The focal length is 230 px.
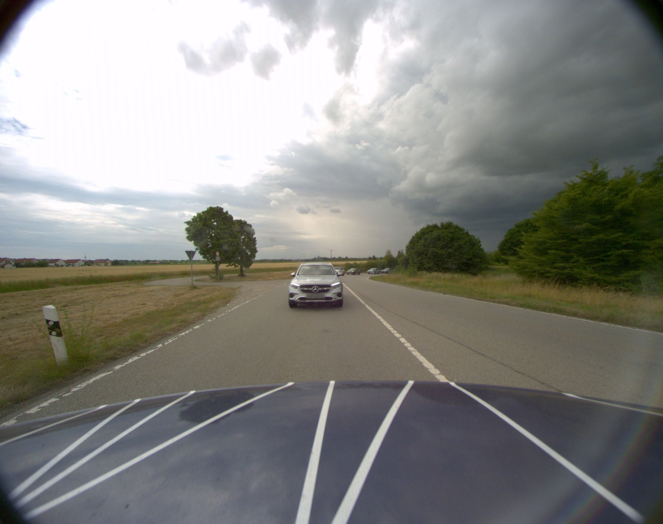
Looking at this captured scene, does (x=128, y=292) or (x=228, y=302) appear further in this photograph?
(x=128, y=292)

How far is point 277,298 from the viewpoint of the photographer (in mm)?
11322

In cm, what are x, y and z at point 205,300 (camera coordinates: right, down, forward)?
(-603, 168, 1103)

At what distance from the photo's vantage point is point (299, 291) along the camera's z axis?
7.75m

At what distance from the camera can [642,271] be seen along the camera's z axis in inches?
430

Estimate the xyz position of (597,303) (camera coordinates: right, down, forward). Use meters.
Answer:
(8.95, 1.33, 7.86)

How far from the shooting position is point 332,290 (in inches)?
310

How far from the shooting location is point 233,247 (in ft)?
91.9

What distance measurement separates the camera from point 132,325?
6.81 m

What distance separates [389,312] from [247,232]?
29.7m

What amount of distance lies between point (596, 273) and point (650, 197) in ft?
13.7

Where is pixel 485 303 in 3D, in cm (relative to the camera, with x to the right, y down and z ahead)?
(640, 163, 974)

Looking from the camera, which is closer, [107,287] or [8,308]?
[8,308]

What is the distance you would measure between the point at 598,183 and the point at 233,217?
99.3ft

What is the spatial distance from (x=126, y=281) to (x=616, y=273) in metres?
38.5

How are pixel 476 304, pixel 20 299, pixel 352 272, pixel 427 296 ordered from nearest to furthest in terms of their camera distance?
pixel 476 304 < pixel 427 296 < pixel 20 299 < pixel 352 272

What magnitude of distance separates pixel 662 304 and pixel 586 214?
246 inches

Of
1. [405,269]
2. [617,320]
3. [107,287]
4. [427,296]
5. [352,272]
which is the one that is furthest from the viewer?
[352,272]

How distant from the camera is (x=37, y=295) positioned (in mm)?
14919

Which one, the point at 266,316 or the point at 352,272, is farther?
the point at 352,272

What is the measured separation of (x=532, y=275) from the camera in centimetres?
1341

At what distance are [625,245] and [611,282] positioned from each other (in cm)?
177

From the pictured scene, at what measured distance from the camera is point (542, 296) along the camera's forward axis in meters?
9.52
